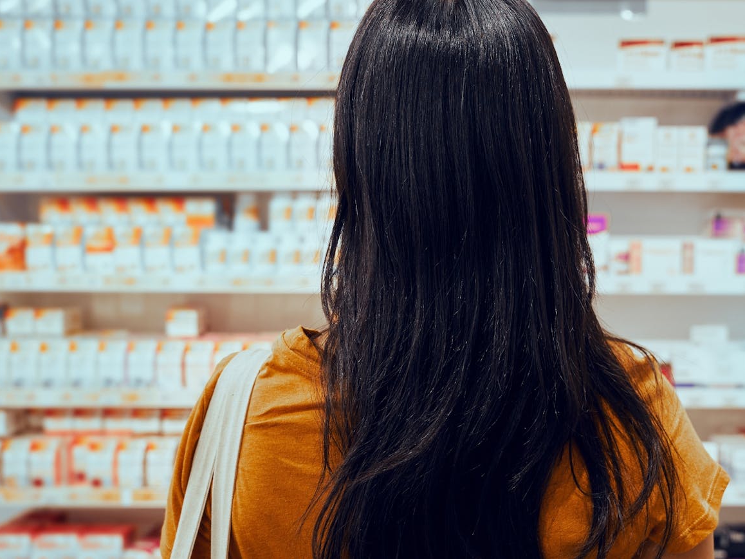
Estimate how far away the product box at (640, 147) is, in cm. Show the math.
Edge pixels: (638, 117), (638, 171)
True size ≈ 17.3 cm
Apparent size = 171 − 117 = 54 px
Focal length ≈ 830 px
Distance from the camera = focal length × true size ÷ apparent size = 830 × 17.3 ÷ 54 = 265.9 cm
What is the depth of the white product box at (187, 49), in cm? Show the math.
Edge pixels: (189, 20), (189, 71)
True size ≈ 16.3 cm
Apparent size = 71 − 20 = 51 px
Distance from the camera = focal length × true size ÷ apparent size = 830 × 16.3 ÷ 51 = 265.3 cm
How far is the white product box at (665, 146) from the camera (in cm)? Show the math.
Edge pixels: (666, 126), (665, 172)
True size ≈ 15.1 cm
Apparent size = √((666 − 665)² + (172 − 126)²) = 46 px
Distance from the camera = focal length × true size ÷ apparent size = 830 × 15.1 ÷ 46 = 272.5 cm
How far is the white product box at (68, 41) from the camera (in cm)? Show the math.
Edge pixels: (68, 19), (68, 70)
True size ≈ 16.2 cm
Apparent size = 70 − 19 = 51 px
Distance from the camera = focal length × true size ÷ apparent size = 830 × 16.2 ÷ 51 = 263.6 cm
